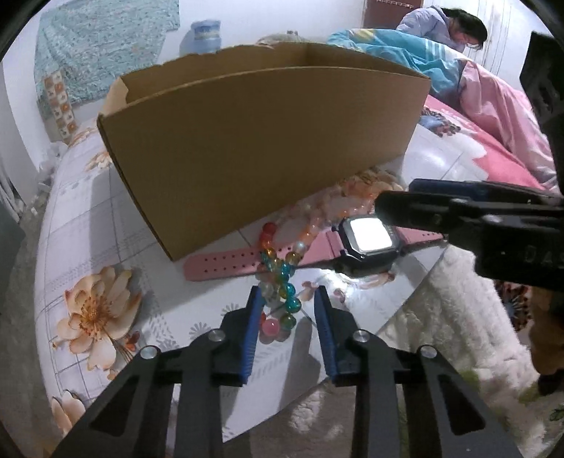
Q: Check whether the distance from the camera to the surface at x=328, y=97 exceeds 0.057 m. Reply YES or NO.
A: YES.
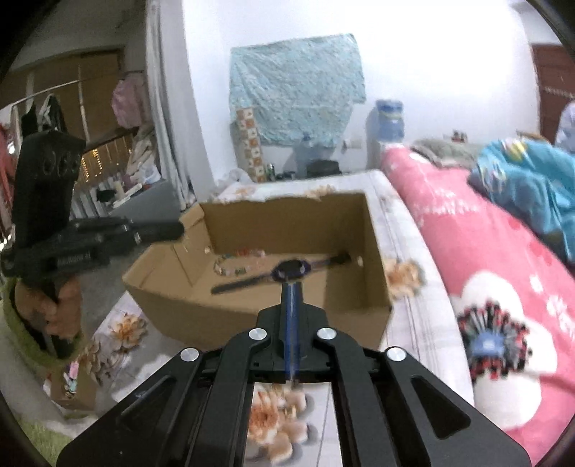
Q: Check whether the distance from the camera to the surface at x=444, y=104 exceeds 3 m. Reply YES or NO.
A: NO.
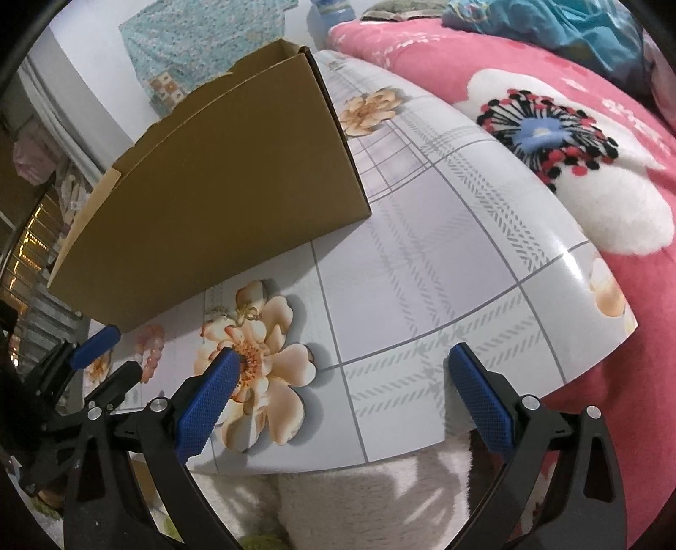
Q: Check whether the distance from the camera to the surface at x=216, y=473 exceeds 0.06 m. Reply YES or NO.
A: YES.
